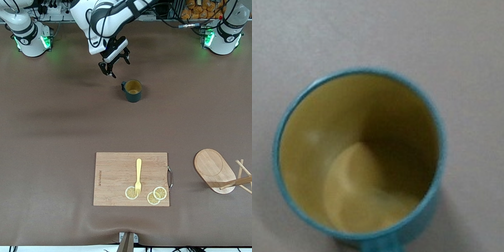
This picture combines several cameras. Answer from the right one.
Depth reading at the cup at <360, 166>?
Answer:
0.318 metres
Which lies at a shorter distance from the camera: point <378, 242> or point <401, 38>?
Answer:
point <378, 242>
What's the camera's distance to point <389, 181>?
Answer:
0.313 metres
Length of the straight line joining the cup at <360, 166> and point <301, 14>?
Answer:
0.130 metres
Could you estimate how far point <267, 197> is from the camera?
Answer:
0.319 metres
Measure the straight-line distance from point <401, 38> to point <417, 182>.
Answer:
0.107 metres
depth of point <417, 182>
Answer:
0.310 metres
